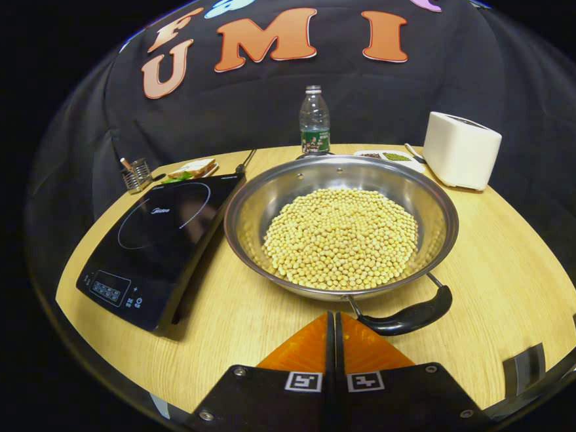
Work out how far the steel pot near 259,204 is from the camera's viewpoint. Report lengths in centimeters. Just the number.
27.2
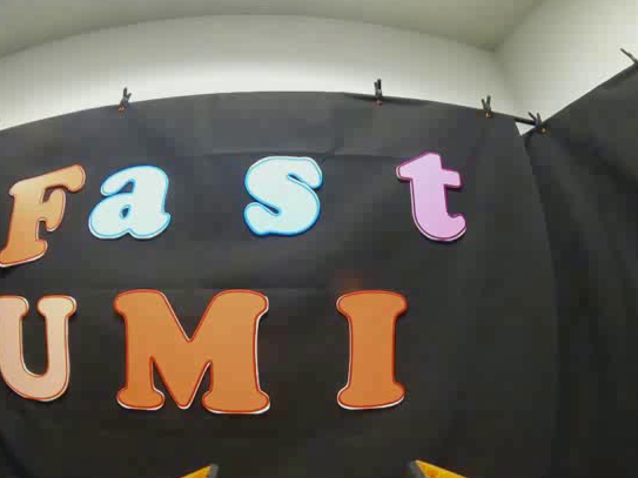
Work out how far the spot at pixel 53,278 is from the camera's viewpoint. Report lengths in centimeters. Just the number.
73.0
